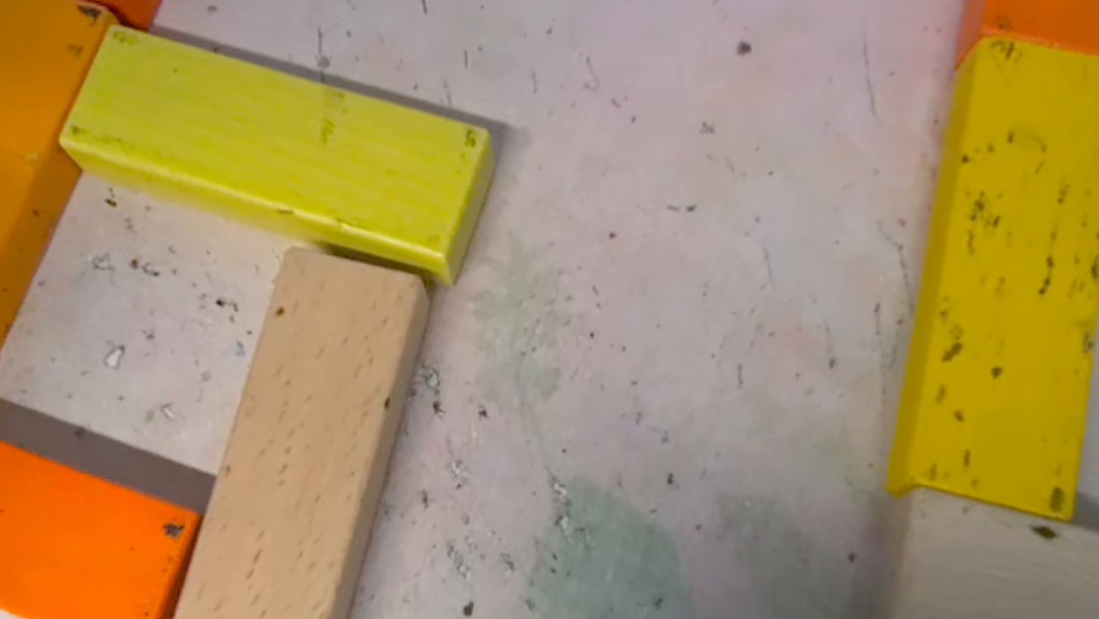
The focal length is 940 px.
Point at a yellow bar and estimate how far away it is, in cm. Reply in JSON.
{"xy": [994, 407], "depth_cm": 17.5}
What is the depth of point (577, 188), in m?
0.207
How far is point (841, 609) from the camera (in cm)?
18.3
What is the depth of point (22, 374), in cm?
20.9
